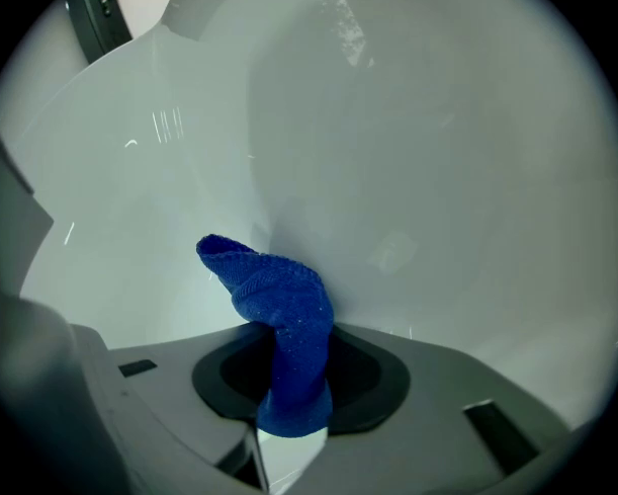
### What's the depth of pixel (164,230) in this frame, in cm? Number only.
19.2

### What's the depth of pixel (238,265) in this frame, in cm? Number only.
9.7

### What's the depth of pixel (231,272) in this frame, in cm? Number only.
9.8

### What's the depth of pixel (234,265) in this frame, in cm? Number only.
9.7

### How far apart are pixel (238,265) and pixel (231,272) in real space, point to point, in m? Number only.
0.008

